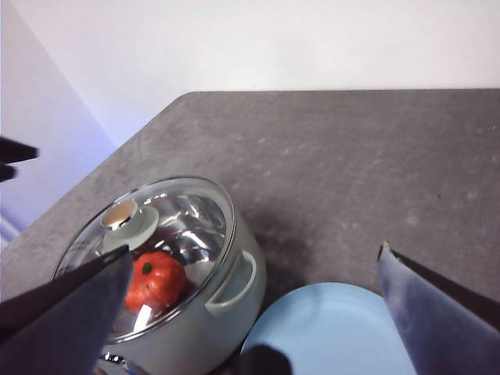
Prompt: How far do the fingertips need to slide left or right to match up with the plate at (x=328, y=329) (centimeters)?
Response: right: 8.4 cm

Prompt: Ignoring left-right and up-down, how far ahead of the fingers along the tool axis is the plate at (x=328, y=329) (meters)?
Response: 0.207 m

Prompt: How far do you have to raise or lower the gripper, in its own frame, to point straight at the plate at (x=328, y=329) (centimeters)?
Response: down: 23.0 cm

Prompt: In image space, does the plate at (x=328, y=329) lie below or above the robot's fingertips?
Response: below

